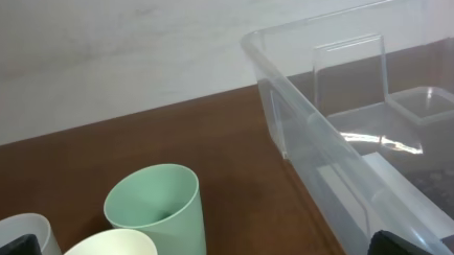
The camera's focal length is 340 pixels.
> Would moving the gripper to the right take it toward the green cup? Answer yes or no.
no
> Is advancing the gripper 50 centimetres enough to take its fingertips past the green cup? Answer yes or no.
yes
